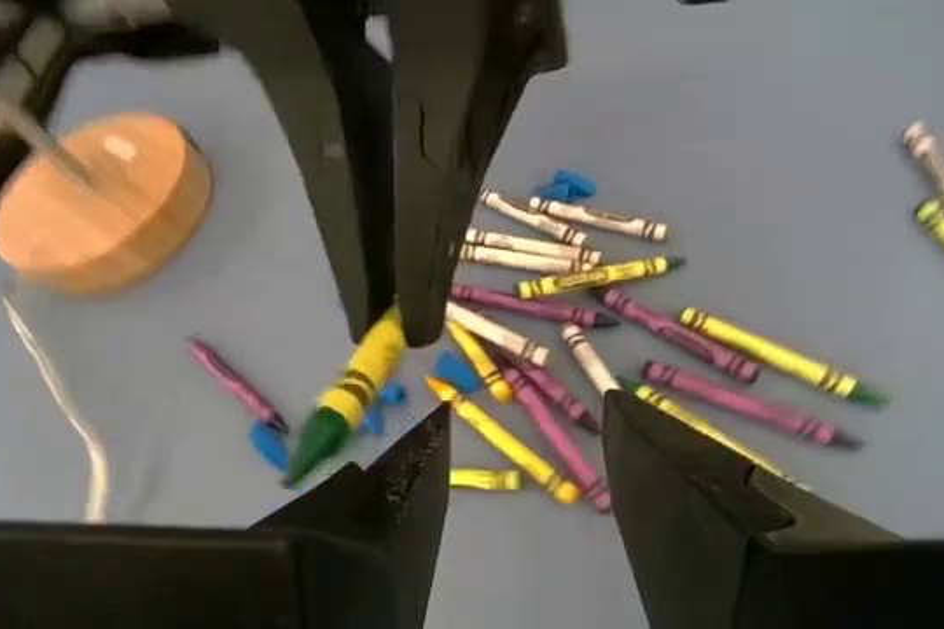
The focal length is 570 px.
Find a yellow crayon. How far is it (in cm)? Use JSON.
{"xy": [567, 491], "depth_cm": 24.2}
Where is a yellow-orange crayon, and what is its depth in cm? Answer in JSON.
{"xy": [481, 360], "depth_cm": 28.2}
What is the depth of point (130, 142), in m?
0.398
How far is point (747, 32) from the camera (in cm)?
37.8
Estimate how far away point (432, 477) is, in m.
0.077
